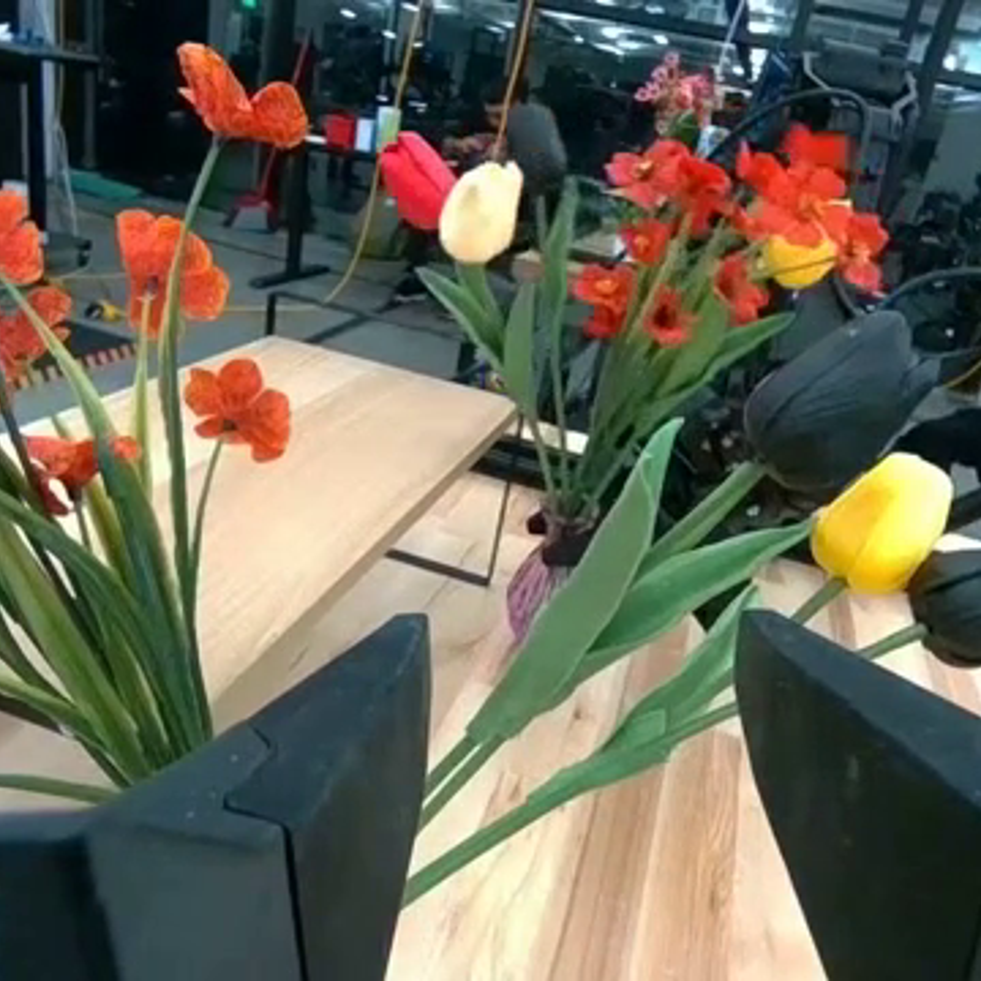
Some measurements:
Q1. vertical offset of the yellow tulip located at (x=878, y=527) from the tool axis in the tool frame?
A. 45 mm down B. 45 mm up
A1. A

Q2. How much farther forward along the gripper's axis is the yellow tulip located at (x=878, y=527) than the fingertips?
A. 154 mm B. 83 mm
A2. A

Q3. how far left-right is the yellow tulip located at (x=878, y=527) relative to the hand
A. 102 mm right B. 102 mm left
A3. A

